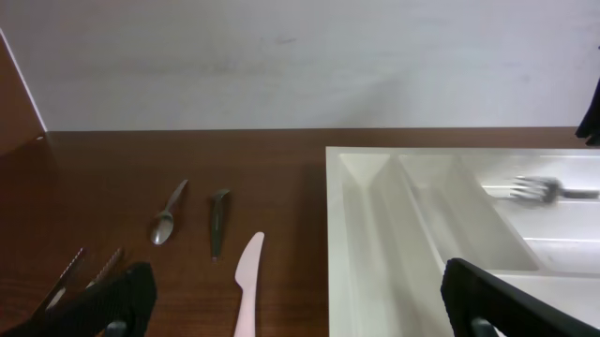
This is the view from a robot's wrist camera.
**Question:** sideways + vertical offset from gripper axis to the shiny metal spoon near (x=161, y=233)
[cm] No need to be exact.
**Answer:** left by 16 cm, down by 15 cm

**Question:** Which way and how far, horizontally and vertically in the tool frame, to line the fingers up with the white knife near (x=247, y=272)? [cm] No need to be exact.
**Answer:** left by 5 cm, down by 16 cm

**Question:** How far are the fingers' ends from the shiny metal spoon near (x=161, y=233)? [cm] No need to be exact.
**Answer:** 31 cm

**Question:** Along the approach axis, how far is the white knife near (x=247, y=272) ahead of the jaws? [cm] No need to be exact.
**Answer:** 16 cm

